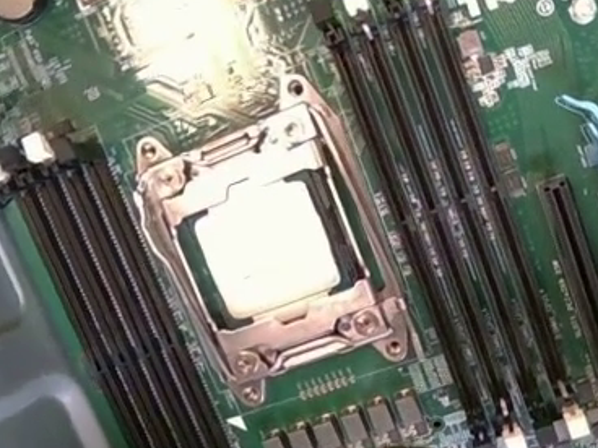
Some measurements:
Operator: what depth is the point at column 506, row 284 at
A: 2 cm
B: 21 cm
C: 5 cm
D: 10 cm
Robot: B
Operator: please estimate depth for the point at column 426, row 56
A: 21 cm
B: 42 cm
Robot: A
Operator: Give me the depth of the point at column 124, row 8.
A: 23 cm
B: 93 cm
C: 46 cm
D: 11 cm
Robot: A
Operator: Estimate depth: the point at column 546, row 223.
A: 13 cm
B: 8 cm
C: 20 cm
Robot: C
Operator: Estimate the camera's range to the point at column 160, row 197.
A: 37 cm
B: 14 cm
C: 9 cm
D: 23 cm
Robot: D
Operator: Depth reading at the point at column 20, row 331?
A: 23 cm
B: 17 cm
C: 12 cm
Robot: A
